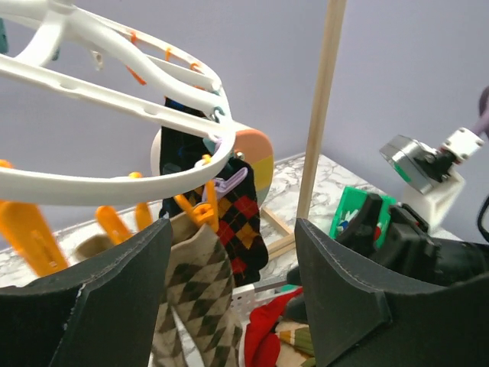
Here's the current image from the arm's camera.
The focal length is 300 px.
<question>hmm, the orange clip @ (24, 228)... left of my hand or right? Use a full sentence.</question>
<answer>To center on the orange clip @ (24, 228), the arm must translate left.</answer>
